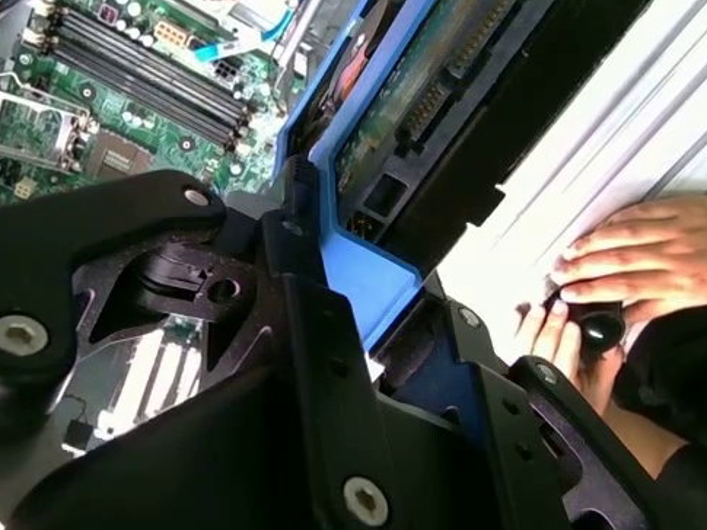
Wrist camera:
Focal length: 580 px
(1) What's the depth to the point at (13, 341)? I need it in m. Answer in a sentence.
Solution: The point at (13, 341) sits about 0.063 m away.
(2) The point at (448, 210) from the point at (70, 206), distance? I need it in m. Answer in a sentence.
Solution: I'd say 0.080 m.
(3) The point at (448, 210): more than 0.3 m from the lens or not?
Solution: no
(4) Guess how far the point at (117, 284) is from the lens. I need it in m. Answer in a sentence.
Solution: The camera is 0.099 m from the point at (117, 284).
